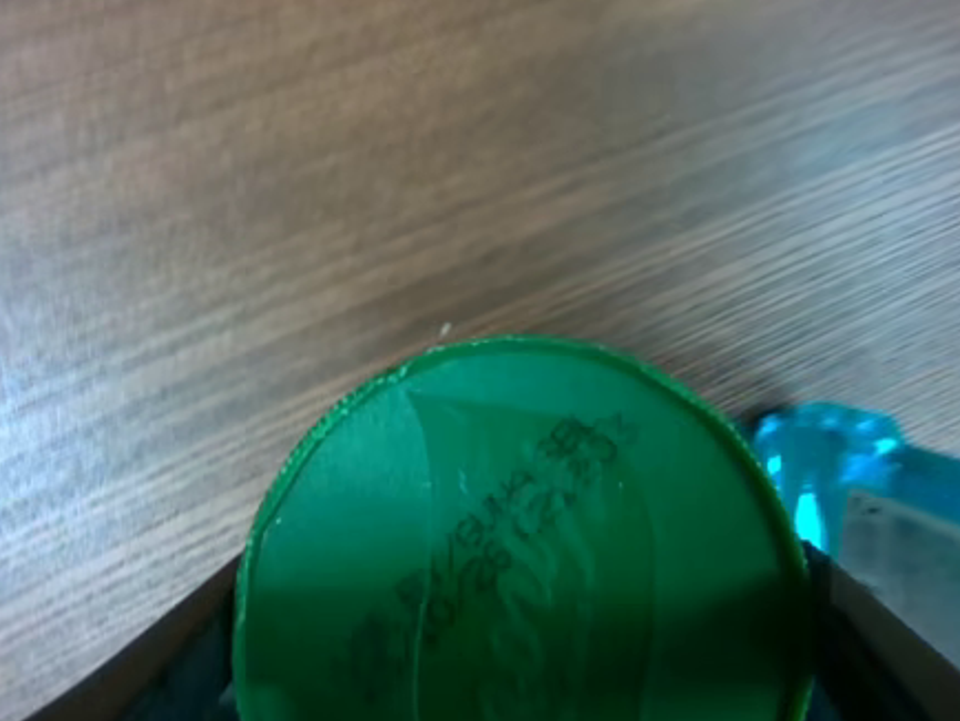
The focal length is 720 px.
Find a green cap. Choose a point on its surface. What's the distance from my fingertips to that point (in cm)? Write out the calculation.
Where the fingertips would meet: at (523, 585), depth ≈ 9.5 cm
Green cap: at (525, 560), depth ≈ 7.5 cm
Ahead = object depth − fingertip depth = 7.5 − 9.5 = -2.0 cm
Right of the fingertips ≈ 0.0 cm
Down from the fingertips ≈ -1.0 cm
Total distance = √(ahead² + right² + down²) = √((-2.0)² + 0.0² + (-1.0)²) = 2.2 cm
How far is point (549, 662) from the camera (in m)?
0.073
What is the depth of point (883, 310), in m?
0.207
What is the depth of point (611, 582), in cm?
7.5
